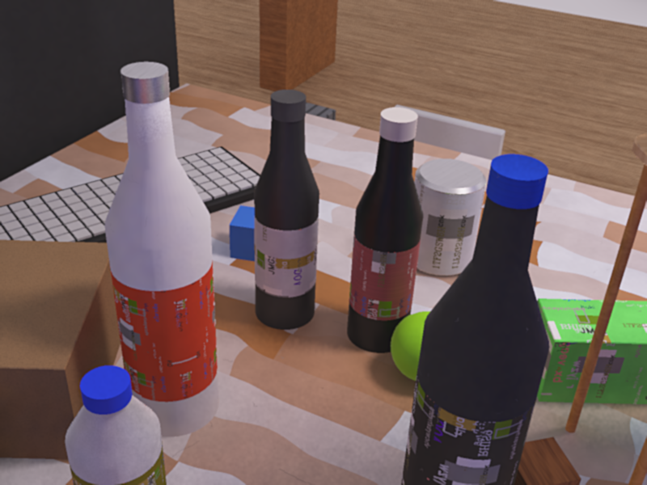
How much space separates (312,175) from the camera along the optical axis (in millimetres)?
694

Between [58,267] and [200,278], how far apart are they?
0.543 feet

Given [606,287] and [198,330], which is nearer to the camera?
[198,330]

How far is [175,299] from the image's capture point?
1.843ft

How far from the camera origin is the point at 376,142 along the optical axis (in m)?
1.116

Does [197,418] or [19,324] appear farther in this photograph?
[197,418]

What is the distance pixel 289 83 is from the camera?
3.459 m

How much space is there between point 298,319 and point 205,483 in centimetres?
20.3

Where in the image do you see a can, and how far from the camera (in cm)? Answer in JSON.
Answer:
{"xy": [448, 214], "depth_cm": 79.5}

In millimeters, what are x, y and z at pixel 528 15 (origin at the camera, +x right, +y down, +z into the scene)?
(1226, -1356, 4620)

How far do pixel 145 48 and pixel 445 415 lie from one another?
0.900 meters

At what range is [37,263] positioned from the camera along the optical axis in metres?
0.666

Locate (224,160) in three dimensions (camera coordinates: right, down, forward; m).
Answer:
(-0.130, -0.108, 1.015)

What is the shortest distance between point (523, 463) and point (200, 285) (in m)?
0.274

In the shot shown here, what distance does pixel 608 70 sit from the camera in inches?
152.84

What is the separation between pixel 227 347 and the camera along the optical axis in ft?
2.398

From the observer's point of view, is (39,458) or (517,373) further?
(39,458)

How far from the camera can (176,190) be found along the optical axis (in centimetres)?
53.5
